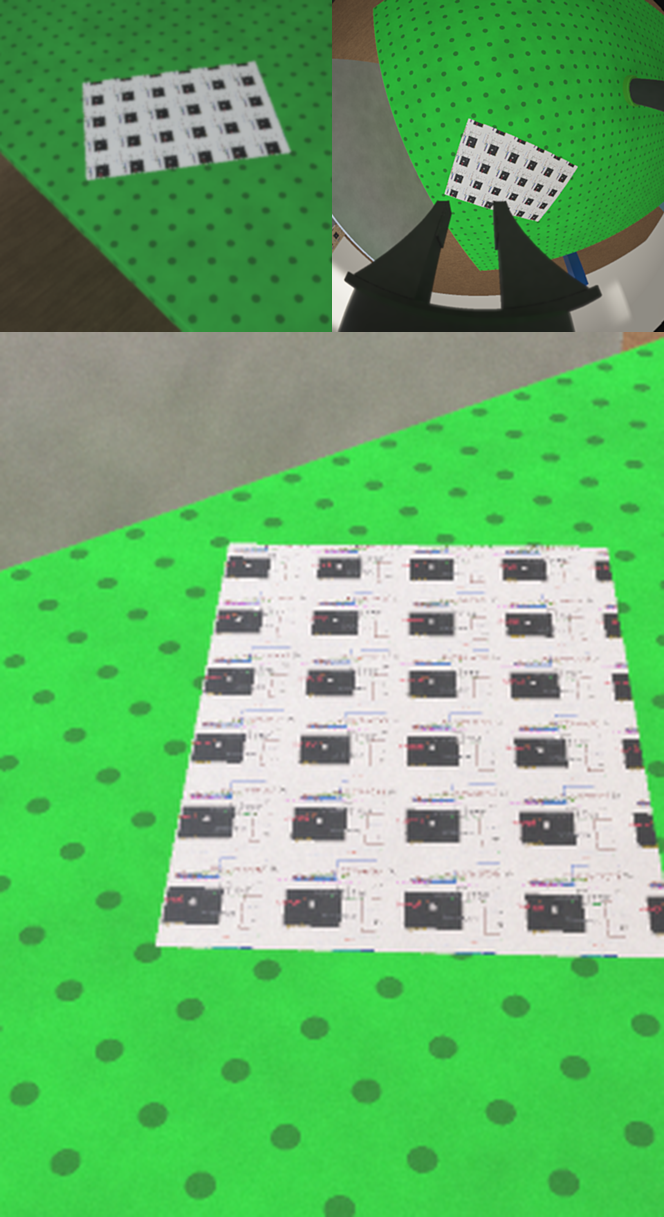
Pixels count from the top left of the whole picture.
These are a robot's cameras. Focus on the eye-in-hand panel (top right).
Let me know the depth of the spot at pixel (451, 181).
About 35.2 centimeters from the camera.

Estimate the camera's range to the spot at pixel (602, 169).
35.9 centimeters, roughly.

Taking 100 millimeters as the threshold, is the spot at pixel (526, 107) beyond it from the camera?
Yep

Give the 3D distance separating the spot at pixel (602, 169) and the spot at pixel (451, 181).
They're about 43.2 centimeters apart.

